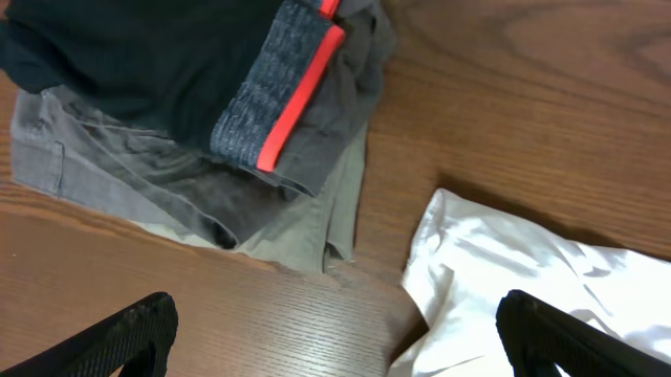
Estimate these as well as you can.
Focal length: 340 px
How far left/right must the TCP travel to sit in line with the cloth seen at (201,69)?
left by 9.1 centimeters
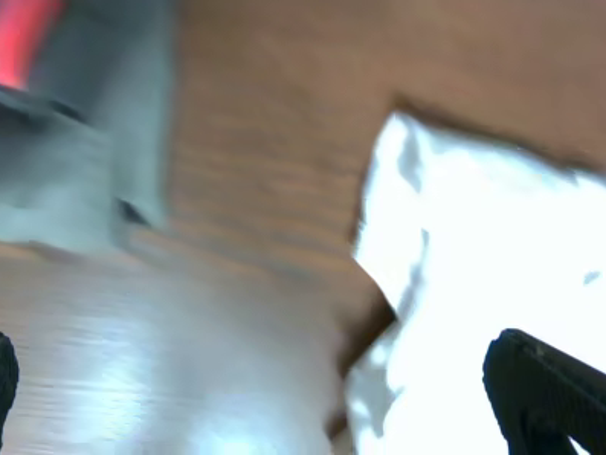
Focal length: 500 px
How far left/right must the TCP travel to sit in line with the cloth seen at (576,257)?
right by 21.3 centimeters
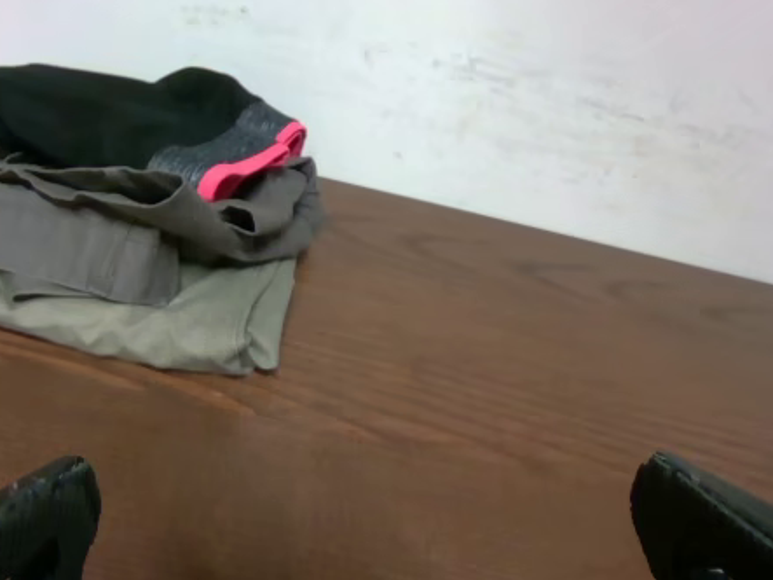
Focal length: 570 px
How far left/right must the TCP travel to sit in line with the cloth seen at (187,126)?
left by 12.8 centimeters
